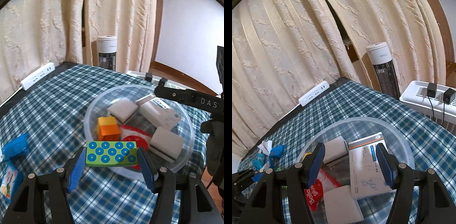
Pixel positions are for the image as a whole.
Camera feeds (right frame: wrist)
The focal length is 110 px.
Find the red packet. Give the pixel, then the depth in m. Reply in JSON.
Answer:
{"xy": [315, 193], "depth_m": 0.135}

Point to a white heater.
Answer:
[453,110]

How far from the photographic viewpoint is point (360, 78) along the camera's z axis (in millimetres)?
583

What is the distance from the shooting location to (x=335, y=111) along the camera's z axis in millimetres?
341

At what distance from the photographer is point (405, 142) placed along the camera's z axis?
127 millimetres

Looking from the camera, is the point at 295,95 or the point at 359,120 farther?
the point at 295,95

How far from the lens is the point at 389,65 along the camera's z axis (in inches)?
18.85

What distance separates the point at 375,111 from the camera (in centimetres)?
25.1

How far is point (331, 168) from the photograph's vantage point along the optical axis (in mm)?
184

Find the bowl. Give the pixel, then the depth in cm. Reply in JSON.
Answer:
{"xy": [401, 136], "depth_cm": 13.8}

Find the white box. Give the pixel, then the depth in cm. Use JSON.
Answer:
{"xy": [367, 165], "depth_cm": 13.5}

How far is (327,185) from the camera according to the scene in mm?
140

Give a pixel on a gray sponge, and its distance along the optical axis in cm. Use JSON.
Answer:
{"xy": [341, 205], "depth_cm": 10.0}

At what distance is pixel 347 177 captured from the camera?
157 millimetres

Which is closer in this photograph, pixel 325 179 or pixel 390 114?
pixel 325 179

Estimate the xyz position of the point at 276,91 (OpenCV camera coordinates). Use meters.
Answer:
(-0.374, -0.117, 0.495)

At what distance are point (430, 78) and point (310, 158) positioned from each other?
1.057 metres

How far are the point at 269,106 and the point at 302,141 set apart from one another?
0.388 m

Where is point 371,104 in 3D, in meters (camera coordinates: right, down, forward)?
(0.074, -0.020, 0.280)

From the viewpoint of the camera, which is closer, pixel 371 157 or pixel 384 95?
pixel 371 157

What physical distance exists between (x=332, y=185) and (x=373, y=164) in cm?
7.6

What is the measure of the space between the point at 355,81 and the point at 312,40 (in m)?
0.328
